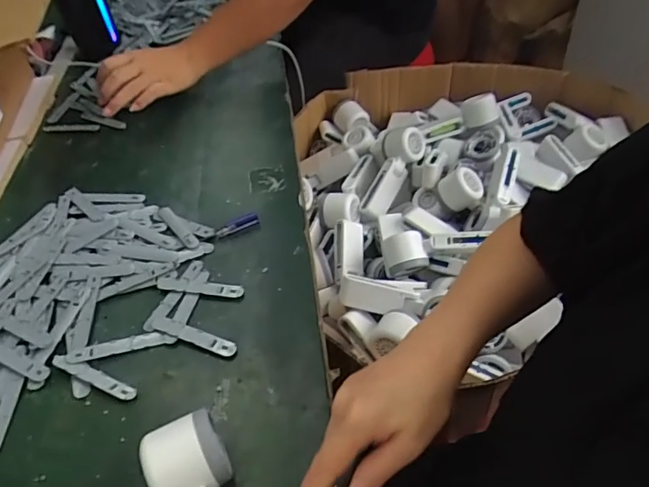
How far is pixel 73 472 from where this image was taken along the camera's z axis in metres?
0.41

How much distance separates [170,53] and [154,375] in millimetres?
567

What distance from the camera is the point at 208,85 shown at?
827mm

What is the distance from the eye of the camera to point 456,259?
69.3 centimetres

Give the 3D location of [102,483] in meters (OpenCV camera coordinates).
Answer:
(-0.183, 0.197, 0.403)

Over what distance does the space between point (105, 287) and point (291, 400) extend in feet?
0.81

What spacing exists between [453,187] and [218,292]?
1.388 feet

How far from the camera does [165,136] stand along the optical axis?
754 millimetres

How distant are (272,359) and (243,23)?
626mm

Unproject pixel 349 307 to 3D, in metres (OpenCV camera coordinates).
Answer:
(0.034, 0.087, 0.663)

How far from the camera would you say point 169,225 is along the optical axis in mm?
602

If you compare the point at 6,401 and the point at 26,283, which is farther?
the point at 26,283

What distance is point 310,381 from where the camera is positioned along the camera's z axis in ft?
1.49

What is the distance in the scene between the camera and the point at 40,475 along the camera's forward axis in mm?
410

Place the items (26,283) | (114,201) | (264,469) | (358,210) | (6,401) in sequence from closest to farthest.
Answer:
1. (264,469)
2. (6,401)
3. (26,283)
4. (114,201)
5. (358,210)

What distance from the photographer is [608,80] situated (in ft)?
2.94

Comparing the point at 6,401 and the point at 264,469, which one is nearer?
the point at 264,469

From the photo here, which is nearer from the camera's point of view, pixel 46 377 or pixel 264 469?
pixel 264 469

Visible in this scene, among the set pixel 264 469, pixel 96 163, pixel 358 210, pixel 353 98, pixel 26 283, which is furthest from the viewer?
pixel 353 98

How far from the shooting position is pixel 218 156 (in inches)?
27.14

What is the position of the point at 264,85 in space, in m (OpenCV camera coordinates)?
(-0.102, -0.268, 0.836)

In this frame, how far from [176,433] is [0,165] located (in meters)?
0.53
